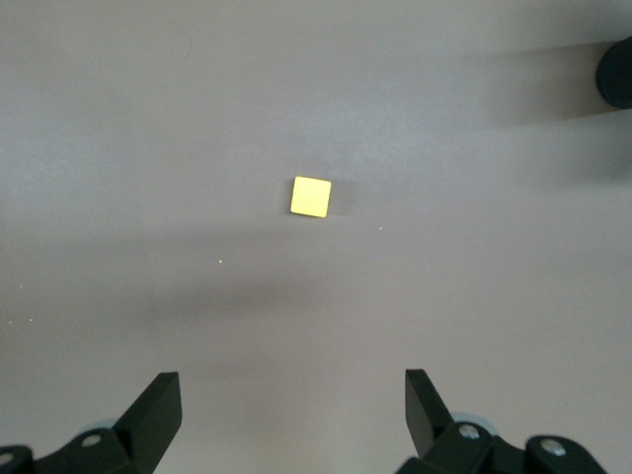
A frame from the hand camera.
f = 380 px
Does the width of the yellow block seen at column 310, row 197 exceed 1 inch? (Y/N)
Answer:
Y
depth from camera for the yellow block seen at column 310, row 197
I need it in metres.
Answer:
That's 0.523 metres.
